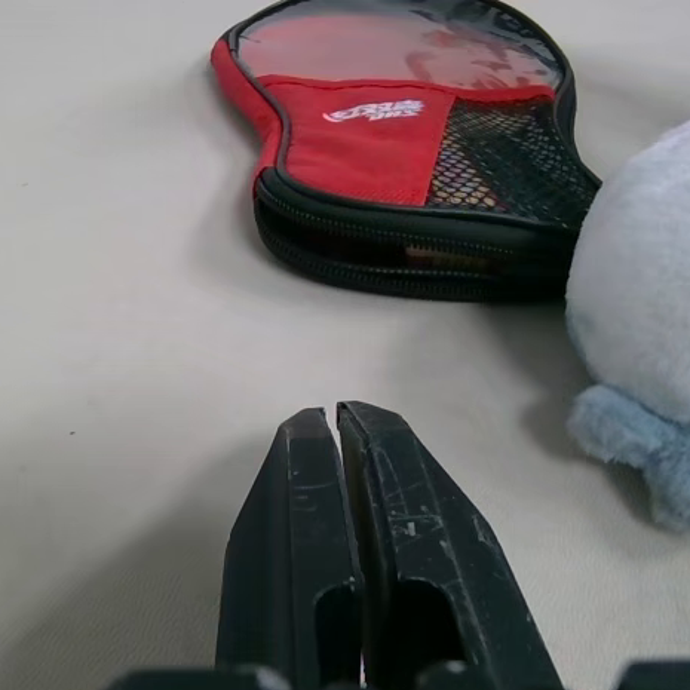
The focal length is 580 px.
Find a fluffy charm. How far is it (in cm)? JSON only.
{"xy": [661, 267], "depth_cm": 11.7}
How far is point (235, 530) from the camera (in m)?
0.074
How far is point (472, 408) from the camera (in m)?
0.141
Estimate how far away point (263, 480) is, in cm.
7.5
